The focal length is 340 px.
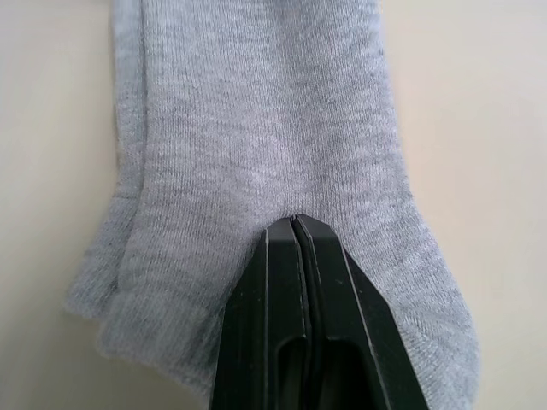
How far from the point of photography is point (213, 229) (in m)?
0.086

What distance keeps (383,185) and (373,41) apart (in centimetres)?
5.0

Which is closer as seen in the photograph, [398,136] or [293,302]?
[293,302]

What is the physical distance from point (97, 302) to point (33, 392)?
0.081ft

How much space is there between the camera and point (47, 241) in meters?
0.090

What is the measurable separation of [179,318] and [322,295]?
0.108 ft

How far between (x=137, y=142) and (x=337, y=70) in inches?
2.62

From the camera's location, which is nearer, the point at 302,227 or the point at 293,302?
the point at 293,302

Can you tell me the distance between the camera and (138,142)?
99 millimetres

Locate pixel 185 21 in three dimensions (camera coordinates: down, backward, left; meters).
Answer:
(-0.059, -0.108, 0.029)

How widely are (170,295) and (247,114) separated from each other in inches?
2.28

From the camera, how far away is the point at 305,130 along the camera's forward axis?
10.5cm

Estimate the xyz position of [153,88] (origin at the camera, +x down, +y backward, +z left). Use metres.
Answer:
(-0.034, -0.099, 0.036)

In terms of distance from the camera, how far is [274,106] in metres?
0.107

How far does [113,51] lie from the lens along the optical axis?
0.116 meters

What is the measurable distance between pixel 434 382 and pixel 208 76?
103 mm

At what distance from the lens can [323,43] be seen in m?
0.109

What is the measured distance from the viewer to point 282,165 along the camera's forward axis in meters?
0.101

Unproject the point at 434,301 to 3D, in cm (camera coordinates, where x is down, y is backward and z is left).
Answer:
(2.6, -8.6, -4.2)

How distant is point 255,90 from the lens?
0.108 meters
